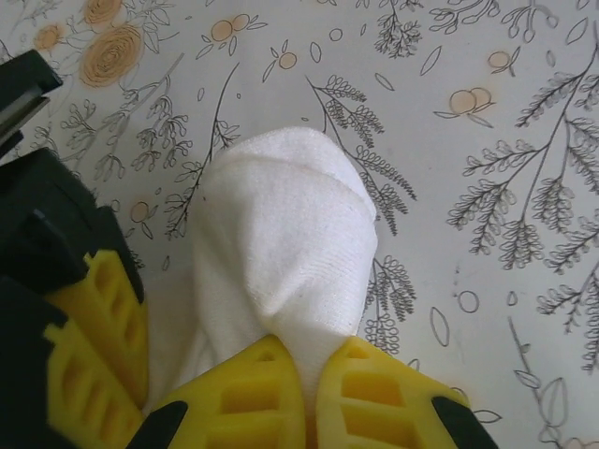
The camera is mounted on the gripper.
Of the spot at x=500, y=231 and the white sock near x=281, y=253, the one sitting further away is the spot at x=500, y=231.
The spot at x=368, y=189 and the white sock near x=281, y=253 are 0.060 m apart.
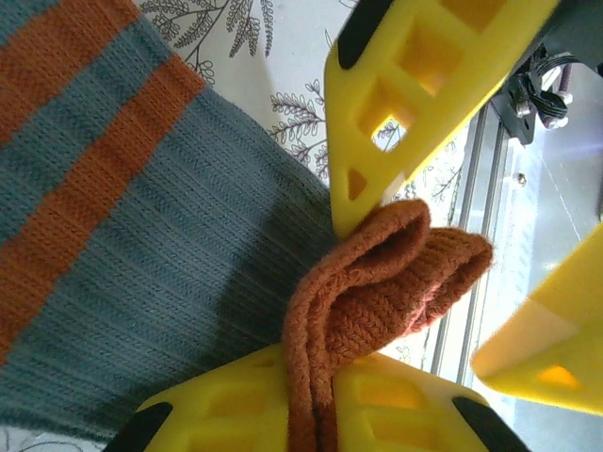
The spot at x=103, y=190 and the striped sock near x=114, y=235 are 0.009 m apart.
